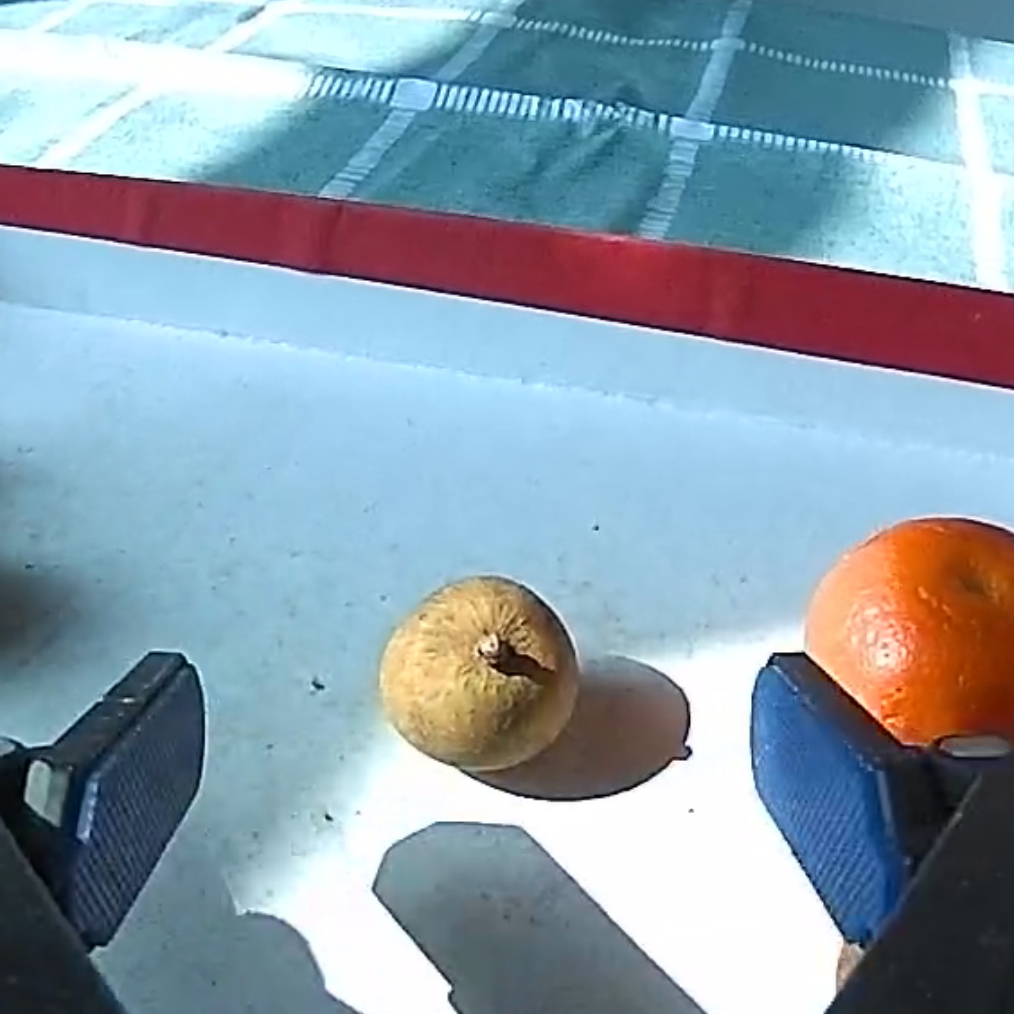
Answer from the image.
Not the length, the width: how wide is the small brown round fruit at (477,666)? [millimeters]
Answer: approximately 28 mm
